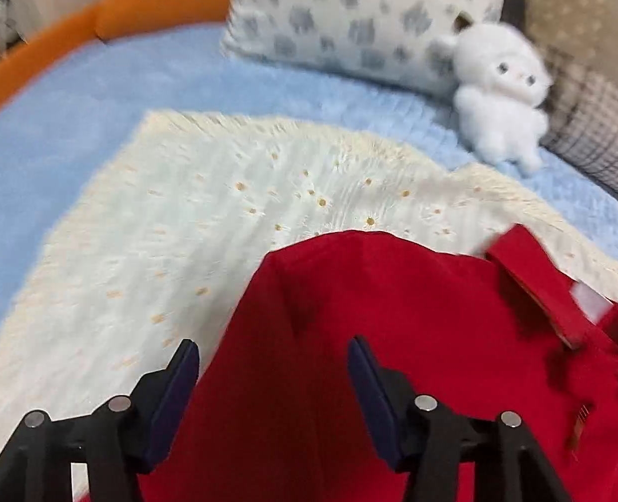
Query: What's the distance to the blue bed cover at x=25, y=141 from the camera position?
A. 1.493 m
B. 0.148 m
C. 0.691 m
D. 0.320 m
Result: D.
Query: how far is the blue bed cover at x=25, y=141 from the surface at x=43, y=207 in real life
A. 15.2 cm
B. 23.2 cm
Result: B.
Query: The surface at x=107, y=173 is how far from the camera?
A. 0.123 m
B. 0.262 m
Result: B.
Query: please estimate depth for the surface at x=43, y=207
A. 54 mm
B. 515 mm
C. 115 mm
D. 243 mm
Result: D.
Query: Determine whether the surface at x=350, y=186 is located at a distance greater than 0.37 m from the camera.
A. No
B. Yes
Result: A.
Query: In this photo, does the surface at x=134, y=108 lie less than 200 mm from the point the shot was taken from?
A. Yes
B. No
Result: B.
